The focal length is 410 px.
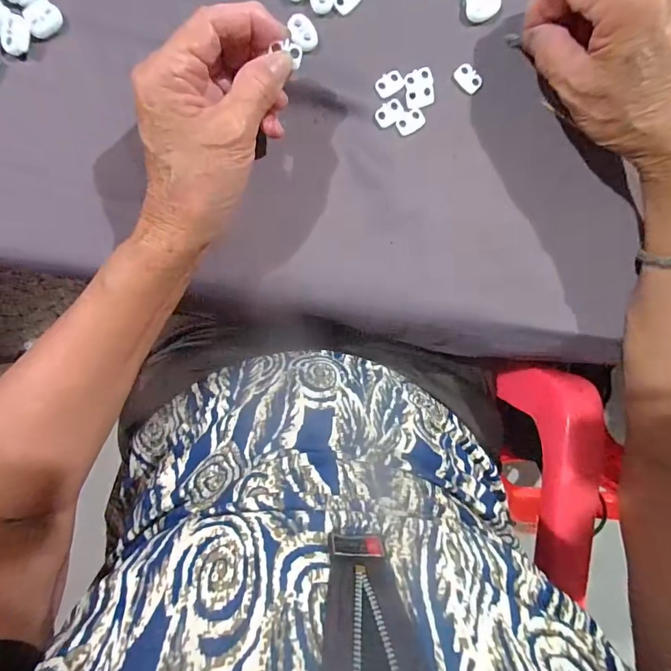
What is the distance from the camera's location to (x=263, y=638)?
16.2 cm

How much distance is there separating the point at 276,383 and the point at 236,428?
42 millimetres

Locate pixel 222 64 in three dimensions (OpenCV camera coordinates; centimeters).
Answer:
(-6.4, -15.3, 22.3)

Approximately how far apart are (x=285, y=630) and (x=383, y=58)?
0.320m

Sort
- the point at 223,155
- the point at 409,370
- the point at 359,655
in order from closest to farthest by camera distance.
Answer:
1. the point at 359,655
2. the point at 223,155
3. the point at 409,370

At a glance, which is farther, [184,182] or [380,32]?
[380,32]

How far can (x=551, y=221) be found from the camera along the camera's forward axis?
36.3 centimetres

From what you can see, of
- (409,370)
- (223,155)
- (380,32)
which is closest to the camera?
(223,155)

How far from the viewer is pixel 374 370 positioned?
341mm

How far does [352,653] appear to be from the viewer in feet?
0.534

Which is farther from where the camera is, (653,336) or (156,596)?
(653,336)

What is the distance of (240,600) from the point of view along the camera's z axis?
0.567 feet

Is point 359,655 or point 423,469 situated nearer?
point 359,655

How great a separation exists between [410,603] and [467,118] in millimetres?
285

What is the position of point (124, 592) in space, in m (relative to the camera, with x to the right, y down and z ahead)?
(-0.096, 0.116, 0.182)

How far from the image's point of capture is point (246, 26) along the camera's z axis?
20.3 centimetres

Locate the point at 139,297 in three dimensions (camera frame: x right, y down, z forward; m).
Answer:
(-0.110, -0.022, 0.222)

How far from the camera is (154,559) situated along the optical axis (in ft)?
0.628

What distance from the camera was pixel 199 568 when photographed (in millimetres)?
184

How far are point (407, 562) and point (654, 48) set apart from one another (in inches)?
11.16

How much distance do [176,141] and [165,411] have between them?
21.2 cm

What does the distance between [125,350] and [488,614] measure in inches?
9.17

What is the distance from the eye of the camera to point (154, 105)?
0.193m
